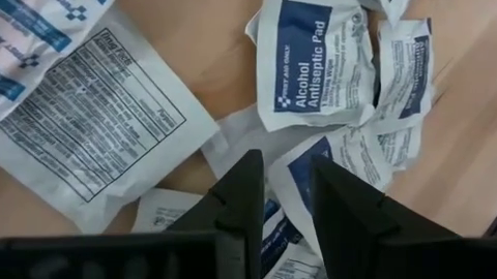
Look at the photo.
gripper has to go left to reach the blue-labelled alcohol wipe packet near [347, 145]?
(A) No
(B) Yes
A
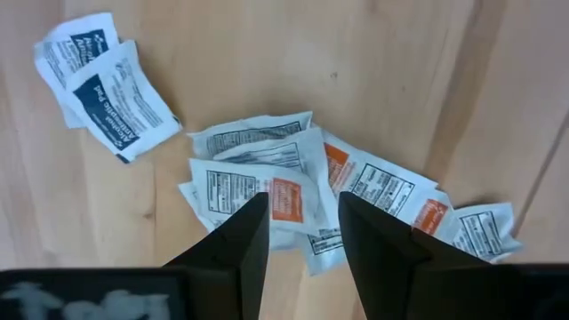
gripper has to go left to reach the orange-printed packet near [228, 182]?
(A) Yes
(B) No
A
